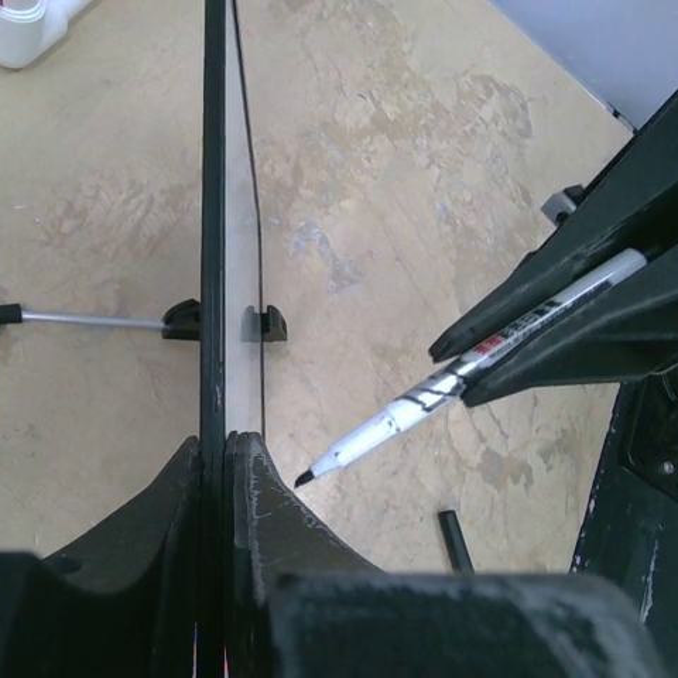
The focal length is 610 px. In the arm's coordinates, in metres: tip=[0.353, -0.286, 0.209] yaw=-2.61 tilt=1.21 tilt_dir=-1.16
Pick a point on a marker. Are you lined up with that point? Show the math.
Marker: pixel (445, 384)
Where the gripper would land if lowered straight down: (119, 507)
Gap right in the picture ≈ 0.066 m
Gap up in the picture ≈ 0.022 m
Picture right, in the arm's axes = (cos(yaw), sin(yaw)) = (cos(-2.61), sin(-2.61)) = (-0.862, -0.507)
Picture up, in the arm's axes = (-sin(yaw), cos(yaw)) = (0.507, -0.862)
Move = gap right · picture right + gap up · picture up = 0.066 · (-0.862, -0.507) + 0.022 · (0.507, -0.862) = (-0.046, -0.052) m
New position = tip + move = (0.353, -0.286) + (-0.046, -0.052) = (0.307, -0.338) m
Length of the move = √((-0.046)² + (-0.052)²) = 0.069 m
Lined up (within 0.02 m)? 0.069 ≥ 0.02, so no
